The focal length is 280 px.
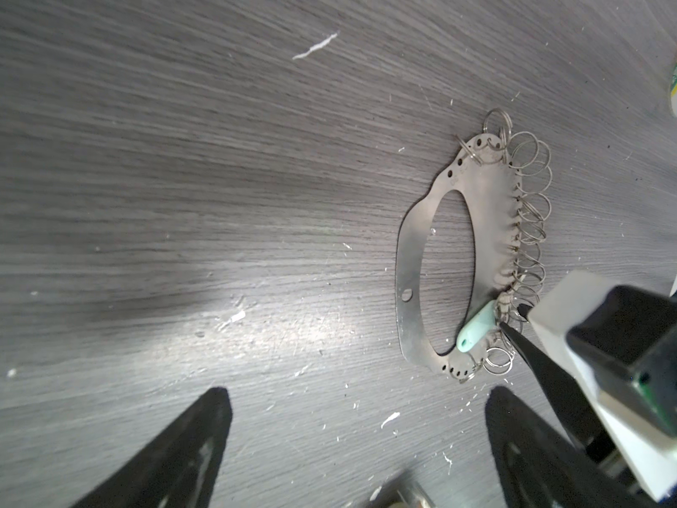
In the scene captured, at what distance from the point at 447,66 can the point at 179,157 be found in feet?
0.460

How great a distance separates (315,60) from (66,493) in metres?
0.193

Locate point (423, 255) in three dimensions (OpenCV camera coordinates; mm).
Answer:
(54, 0, 176)

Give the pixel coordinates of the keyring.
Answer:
[491, 198]

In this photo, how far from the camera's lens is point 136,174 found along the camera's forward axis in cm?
10.5

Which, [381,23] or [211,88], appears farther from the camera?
[381,23]

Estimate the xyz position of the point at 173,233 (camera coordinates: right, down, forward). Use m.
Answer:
(-0.064, -0.008, 0.115)

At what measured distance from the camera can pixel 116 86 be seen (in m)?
0.096

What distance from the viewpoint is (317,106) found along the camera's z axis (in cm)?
12.5

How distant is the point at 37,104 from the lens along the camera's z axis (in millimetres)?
90

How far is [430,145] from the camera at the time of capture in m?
0.157

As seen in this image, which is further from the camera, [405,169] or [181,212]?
[405,169]

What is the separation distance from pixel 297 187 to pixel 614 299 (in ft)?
0.436

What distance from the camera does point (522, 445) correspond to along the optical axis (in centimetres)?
7.4

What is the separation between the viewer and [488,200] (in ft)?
0.624

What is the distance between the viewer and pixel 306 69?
0.119 meters

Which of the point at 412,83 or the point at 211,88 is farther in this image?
the point at 412,83

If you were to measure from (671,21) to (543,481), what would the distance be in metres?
0.412
